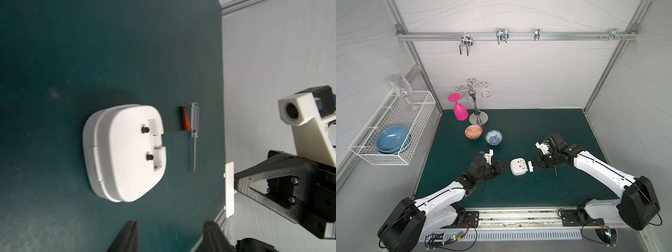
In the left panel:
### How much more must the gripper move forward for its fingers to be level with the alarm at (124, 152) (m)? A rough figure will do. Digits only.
0.08

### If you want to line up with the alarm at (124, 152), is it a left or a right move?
left

